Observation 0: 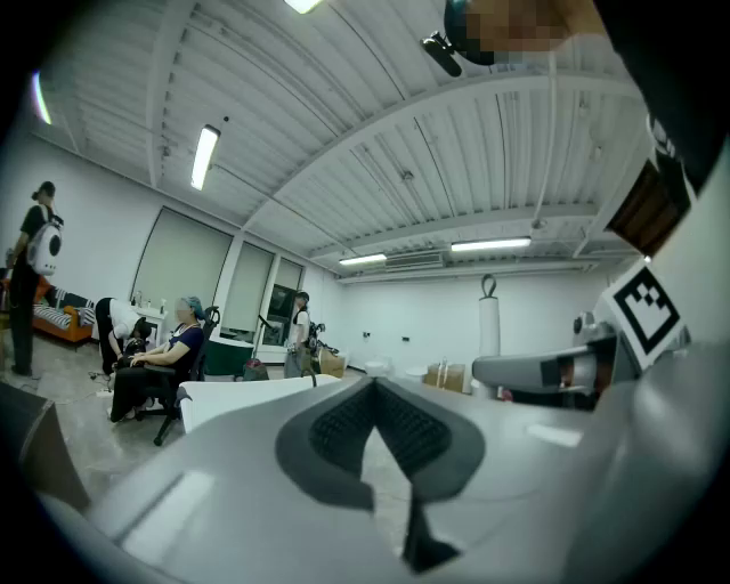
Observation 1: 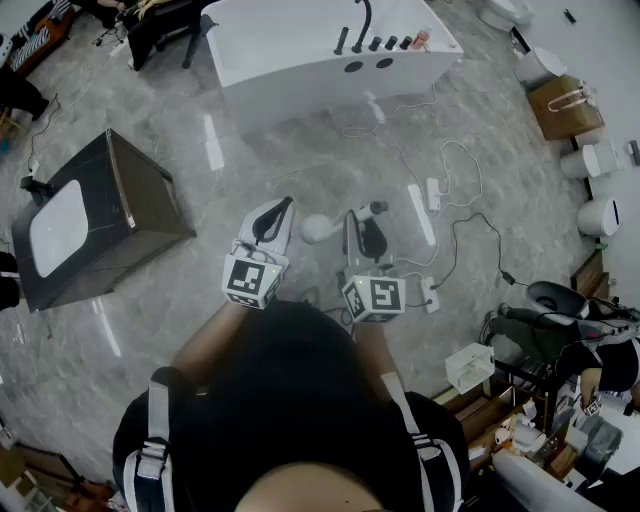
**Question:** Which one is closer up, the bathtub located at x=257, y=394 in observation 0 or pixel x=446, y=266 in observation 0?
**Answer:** the bathtub located at x=257, y=394 in observation 0

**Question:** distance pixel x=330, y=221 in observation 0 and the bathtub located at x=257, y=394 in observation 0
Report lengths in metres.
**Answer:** 2.63 meters

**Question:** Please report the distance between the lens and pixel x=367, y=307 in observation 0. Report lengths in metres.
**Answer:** 4.53 meters

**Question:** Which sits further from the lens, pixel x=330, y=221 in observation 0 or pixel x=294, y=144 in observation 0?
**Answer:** pixel x=330, y=221 in observation 0

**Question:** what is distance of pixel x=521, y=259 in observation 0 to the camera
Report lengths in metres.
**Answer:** 2.76 meters

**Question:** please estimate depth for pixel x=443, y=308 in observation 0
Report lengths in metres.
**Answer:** 3.49 meters

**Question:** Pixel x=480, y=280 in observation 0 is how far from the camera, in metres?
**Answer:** 3.21 meters

